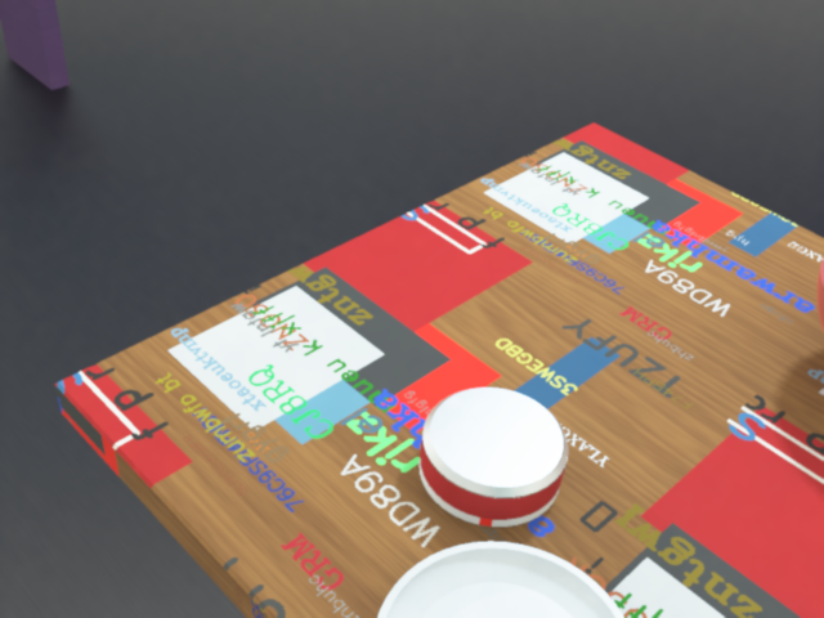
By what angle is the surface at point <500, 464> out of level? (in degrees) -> 0 deg.
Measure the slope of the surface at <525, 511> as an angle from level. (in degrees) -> 90 deg.
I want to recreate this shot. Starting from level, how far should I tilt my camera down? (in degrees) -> 40 deg.
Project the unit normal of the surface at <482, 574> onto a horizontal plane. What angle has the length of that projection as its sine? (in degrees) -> 24 deg.
